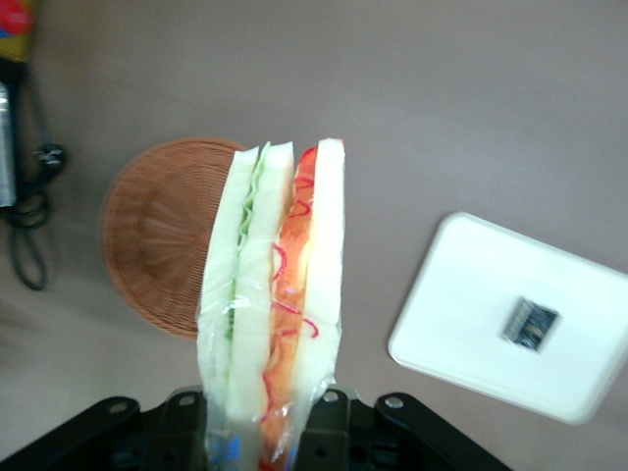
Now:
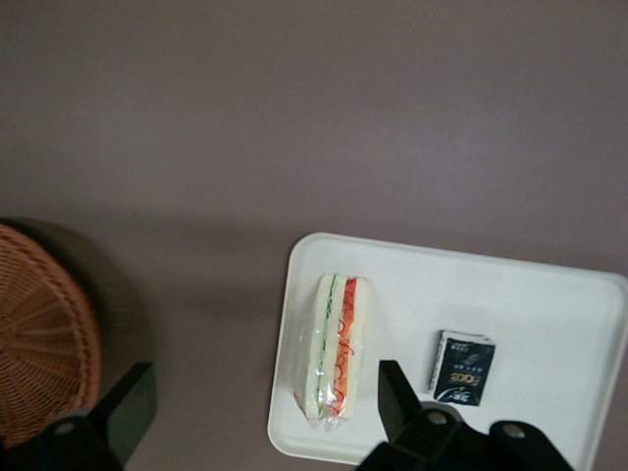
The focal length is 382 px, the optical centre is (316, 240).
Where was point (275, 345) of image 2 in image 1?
[408, 285]
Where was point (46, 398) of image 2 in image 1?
hidden
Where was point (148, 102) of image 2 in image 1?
[370, 93]
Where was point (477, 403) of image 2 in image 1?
[537, 350]
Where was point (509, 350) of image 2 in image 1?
[563, 319]
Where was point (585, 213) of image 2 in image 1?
out of view
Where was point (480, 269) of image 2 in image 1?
[560, 260]
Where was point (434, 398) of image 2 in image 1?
[508, 341]
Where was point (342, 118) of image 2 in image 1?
[500, 137]
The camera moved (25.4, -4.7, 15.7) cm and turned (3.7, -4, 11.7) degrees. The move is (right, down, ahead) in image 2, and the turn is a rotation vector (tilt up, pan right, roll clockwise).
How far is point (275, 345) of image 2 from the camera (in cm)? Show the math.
In image 1: (408, 285)
Lens distortion: small
With the camera's turn undone = (408, 285) rotated by (-3.7, 4, -11.7) degrees = (448, 288)
Parallax in x = 448 - 275 = 173 px
Pixels from centre = 448 - 316 = 132 px
Depth = (focal length · move right - pixels from centre · move ahead) / parallax = (382 · 25.4 - 132 · 15.7) / 173 = (9702.8 - 2072.4) / 173 = 7630.4 / 173 = 44.1 cm
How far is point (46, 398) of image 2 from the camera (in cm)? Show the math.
In image 1: hidden, so can't triangulate
Estimated depth ≈ 43.5 cm
